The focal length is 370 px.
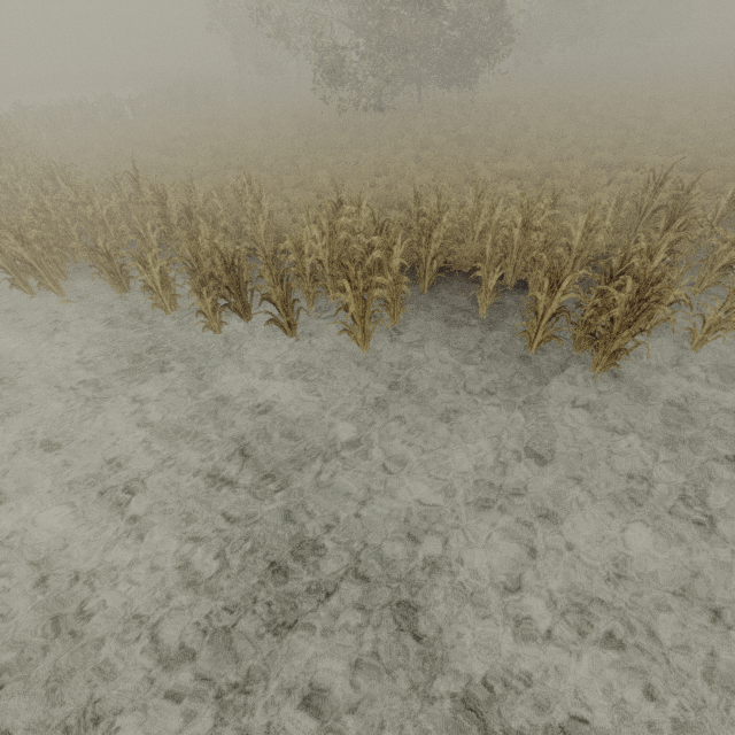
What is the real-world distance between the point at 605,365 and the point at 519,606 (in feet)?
13.0

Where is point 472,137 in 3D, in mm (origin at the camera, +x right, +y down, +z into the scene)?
(4611, -10103, 16125)

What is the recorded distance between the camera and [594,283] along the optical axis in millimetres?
8180

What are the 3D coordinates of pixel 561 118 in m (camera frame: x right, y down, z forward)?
(9.56, -12.28, 18.16)

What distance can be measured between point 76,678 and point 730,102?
32085 millimetres

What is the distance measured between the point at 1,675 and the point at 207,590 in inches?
78.4

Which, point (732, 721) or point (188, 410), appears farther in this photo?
point (188, 410)

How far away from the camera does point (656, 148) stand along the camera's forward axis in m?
14.5

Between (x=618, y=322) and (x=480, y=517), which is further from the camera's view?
(x=618, y=322)

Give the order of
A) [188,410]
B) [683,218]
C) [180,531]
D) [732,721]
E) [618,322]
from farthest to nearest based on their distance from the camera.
[683,218]
[188,410]
[618,322]
[180,531]
[732,721]

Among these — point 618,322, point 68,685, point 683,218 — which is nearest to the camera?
point 68,685

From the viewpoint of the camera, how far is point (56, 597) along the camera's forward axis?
13.6ft

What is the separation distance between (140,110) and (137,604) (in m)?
34.5

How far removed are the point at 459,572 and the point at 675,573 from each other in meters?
2.35

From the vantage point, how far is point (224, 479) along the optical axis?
512cm

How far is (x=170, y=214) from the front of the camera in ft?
30.1

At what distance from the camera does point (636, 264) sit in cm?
597

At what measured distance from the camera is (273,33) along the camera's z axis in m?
19.4

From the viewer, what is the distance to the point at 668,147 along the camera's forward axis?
45.9 feet

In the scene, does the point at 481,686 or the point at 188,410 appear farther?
the point at 188,410

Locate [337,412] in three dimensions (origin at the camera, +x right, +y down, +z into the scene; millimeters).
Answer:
(-486, 725, 5871)

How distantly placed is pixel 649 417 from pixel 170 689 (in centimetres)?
687

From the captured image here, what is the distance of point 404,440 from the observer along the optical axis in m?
5.44
